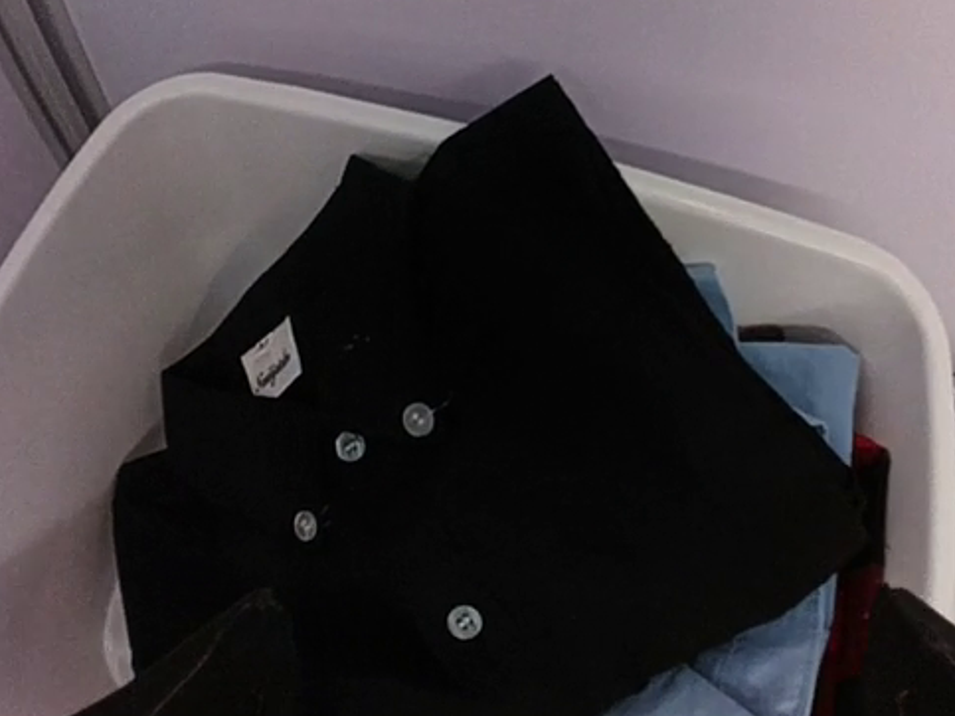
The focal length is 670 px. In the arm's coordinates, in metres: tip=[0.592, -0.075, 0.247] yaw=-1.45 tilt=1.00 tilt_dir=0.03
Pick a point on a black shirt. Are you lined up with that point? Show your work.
Black shirt: at (524, 489)
Where the gripper would land, going straight down: (525, 647)
Gap right in the image ≈ -0.003 m
Gap up in the image ≈ 0.053 m
Image right, in the arm's axes = (cos(yaw), sin(yaw)) = (cos(-1.45), sin(-1.45)) = (0.121, -0.993)
Image up, in the arm's axes = (-sin(yaw), cos(yaw)) = (0.993, 0.121)
Move = gap right · image right + gap up · image up = -0.003 · (0.121, -0.993) + 0.053 · (0.993, 0.121) = (0.052, 0.009) m
New position = tip + move = (0.592, -0.075) + (0.052, 0.009) = (0.644, -0.066) m
Distance to move = √(0.052² + 0.009²) = 0.053 m
Lined up (within 0.02 m)? 0.053 ≥ 0.02, so no
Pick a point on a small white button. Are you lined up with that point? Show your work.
Small white button: at (418, 416)
Where the gripper would land, going straight down: (525, 647)
Gap right in the image ≈ -0.040 m
Gap up in the image ≈ 0.077 m
Image right, in the arm's axes = (cos(yaw), sin(yaw)) = (cos(-1.45), sin(-1.45)) = (0.121, -0.993)
Image up, in the arm's axes = (-sin(yaw), cos(yaw)) = (0.993, 0.121)
Move = gap right · image right + gap up · image up = -0.040 · (0.121, -0.993) + 0.077 · (0.993, 0.121) = (0.072, 0.049) m
New position = tip + move = (0.592, -0.075) + (0.072, 0.049) = (0.664, -0.026) m
Distance to move = √(0.072² + 0.049²) = 0.087 m
Lined up (within 0.02 m)? 0.087 ≥ 0.02, so no
